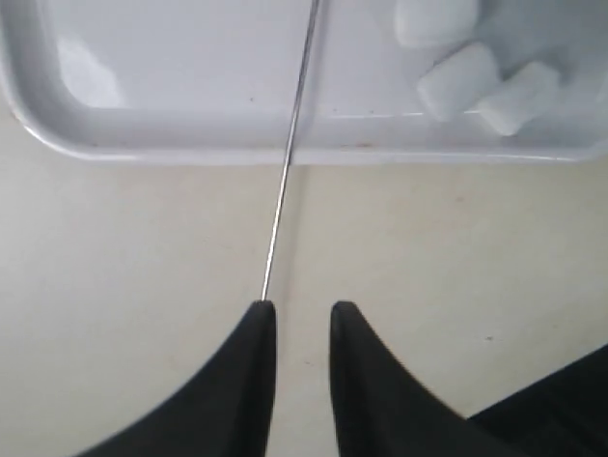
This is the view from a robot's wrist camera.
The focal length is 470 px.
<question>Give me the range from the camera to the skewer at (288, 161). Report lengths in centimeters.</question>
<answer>20.6cm</answer>
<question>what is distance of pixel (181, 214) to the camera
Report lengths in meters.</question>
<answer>0.215m</answer>
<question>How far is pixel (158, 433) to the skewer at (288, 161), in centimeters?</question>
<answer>15.3cm</answer>
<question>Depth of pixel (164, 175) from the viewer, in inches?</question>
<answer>8.1in</answer>
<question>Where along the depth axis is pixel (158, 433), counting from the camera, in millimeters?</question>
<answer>64mm</answer>
